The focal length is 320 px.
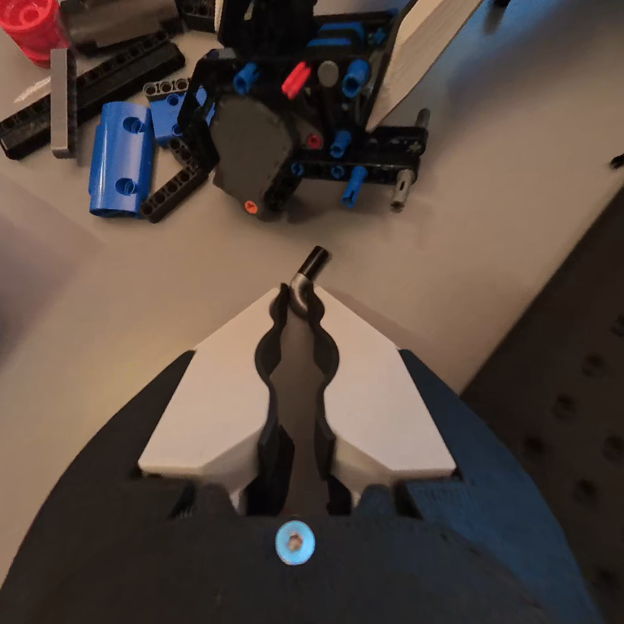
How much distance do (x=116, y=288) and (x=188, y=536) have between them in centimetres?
13.7

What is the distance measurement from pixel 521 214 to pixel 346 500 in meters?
0.162

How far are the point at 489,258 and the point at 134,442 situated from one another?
0.166 m

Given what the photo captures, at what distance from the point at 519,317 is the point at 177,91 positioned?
0.662 ft

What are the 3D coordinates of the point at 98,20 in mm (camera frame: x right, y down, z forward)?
(-108, -146, 160)

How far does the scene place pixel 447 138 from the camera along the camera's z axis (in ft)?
0.561

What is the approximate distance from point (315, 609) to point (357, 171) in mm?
124

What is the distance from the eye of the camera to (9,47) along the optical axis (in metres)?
0.169

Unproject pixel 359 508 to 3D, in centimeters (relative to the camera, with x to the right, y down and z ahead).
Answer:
(0.8, 3.5, 5.6)

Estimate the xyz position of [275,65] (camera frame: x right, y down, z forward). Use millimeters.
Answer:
(-11, -72, 95)

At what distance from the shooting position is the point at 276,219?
161 millimetres

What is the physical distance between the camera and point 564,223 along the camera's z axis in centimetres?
16.6

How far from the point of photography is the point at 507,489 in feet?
0.198

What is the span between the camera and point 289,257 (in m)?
0.158

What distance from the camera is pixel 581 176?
170mm

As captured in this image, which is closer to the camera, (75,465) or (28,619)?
(28,619)

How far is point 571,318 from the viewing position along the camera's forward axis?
14.2cm

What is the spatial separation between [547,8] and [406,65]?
0.159 metres

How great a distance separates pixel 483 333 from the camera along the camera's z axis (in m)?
0.155
